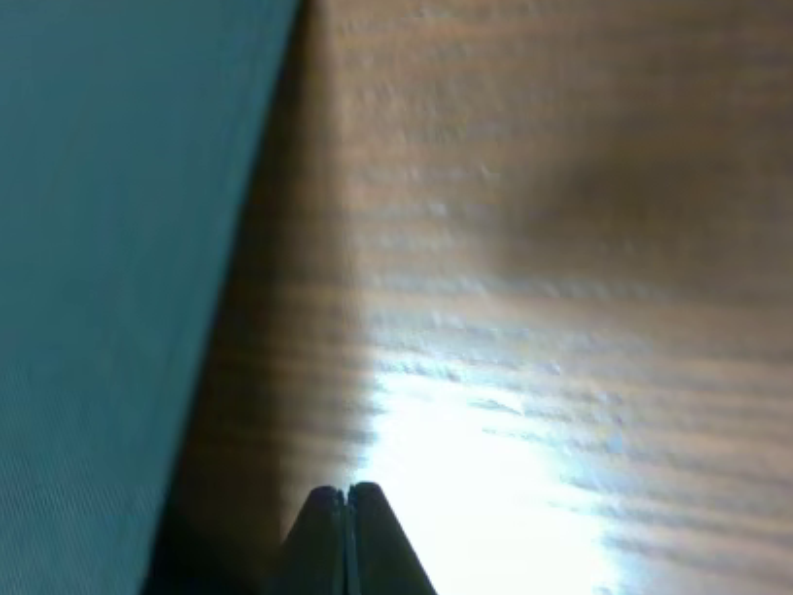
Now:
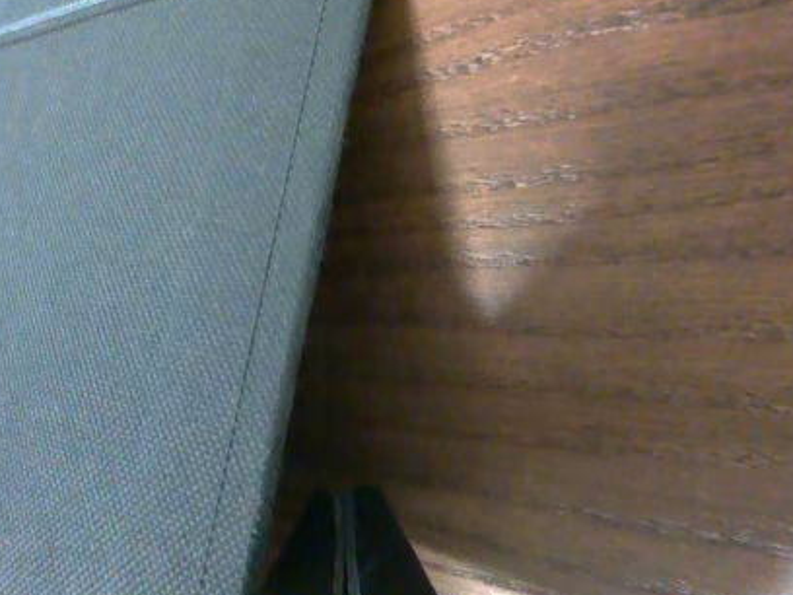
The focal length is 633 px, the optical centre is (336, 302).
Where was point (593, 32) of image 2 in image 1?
[408, 26]
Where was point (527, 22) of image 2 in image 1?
[377, 17]
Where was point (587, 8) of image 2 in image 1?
[406, 14]
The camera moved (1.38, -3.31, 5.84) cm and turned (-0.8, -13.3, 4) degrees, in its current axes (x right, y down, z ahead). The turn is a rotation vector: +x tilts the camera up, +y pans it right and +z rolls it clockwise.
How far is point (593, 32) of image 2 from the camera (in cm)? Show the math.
In image 1: (408, 26)
Lens distortion: small
Corrected for the turn = (408, 26) rotated by (0.8, 13.3, -4) degrees = (543, -9)
Parallax in x = 543 - 593 = -50 px
Pixels from centre = 543 - 336 = 207 px
Depth = (focal length * move right - pixels from centre * move ahead) / parallax = (633 * 1.38 - 207 * 5.84) / (-50) = (873.54 - 1208.88) / (-50) = -335.34 / (-50) = 6.7 cm
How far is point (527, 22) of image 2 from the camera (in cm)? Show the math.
In image 1: (377, 17)
Lens distortion: small
Corrected for the turn = (377, 17) rotated by (0.8, 13.3, -4) degrees = (508, -13)
Parallax in y = -13 - 22 = -35 px
Pixels from centre = -13 - 302 = -315 px
Depth = (focal length * move down - pixels from centre * move ahead) / parallax = (633 * (-3.31) - (-315) * 5.84) / (-35) = (-2095.23 - (-1839.6)) / (-35) = -255.63 / (-35) = 7.3 cm
